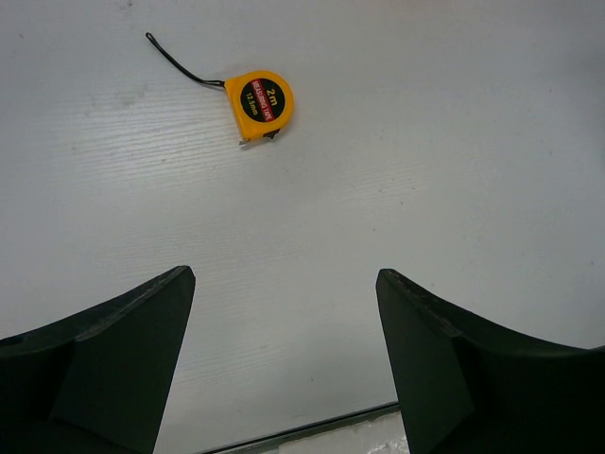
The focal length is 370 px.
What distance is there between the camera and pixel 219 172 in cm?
34.0

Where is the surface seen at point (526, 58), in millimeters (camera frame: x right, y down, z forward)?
(245, -188, 394)

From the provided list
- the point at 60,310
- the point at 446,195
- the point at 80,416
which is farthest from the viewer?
the point at 446,195

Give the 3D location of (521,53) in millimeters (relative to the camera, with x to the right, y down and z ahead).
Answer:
(240, -193, 393)

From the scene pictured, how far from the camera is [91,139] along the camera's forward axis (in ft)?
1.06

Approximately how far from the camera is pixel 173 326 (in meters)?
0.13

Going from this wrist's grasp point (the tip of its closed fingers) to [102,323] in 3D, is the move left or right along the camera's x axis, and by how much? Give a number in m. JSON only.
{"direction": "left", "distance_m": 0.041}

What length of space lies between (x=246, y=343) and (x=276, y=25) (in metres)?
0.30

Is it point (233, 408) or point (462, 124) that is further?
point (462, 124)

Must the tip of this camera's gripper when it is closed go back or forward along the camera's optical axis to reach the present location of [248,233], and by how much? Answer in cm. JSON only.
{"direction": "forward", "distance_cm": 19.4}

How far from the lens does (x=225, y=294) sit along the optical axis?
33.9 centimetres

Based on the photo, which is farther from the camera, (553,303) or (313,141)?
(553,303)

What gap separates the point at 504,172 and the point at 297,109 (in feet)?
0.75

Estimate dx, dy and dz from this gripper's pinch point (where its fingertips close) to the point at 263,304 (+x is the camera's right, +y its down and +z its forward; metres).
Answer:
(-0.027, 0.049, 0.195)

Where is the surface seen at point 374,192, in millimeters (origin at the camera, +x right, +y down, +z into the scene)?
(75, -40, 363)

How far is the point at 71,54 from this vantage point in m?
0.32

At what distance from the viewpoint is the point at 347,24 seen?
36.2 centimetres

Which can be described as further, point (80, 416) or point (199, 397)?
point (199, 397)

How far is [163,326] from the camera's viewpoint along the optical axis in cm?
11.8

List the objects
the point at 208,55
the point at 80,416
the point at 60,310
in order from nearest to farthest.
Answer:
the point at 80,416
the point at 60,310
the point at 208,55

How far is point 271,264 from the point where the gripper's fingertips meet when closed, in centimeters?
19.8

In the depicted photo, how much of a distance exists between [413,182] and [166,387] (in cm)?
31.2

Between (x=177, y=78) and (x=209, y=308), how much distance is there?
0.21 m

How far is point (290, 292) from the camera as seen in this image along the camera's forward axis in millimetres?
349

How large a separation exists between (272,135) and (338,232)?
0.361 ft

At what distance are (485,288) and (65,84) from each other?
0.44 m

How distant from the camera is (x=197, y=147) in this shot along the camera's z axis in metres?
0.34
